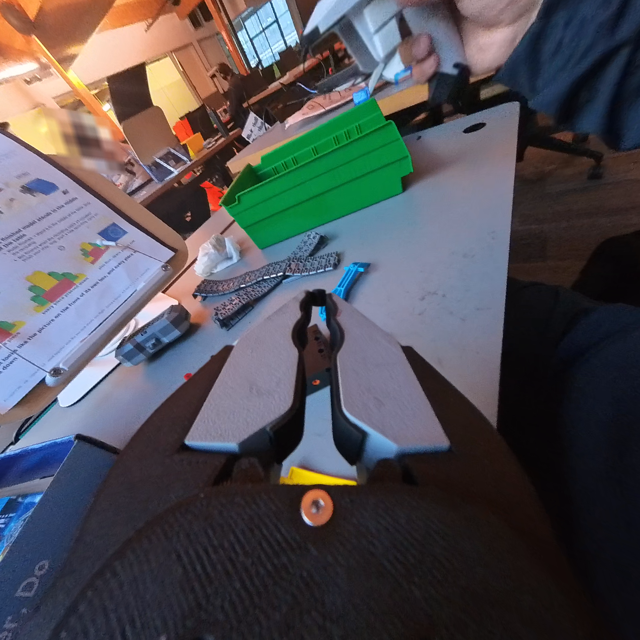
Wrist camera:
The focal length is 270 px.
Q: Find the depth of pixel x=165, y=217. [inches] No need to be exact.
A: 77 in
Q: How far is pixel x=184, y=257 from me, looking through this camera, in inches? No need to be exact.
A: 18 in
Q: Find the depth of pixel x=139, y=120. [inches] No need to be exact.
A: 64 in
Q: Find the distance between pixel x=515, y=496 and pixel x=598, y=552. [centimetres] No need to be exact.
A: 15 cm
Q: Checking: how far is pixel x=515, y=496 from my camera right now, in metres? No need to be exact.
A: 0.06 m
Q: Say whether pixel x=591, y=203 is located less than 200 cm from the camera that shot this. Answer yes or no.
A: Yes
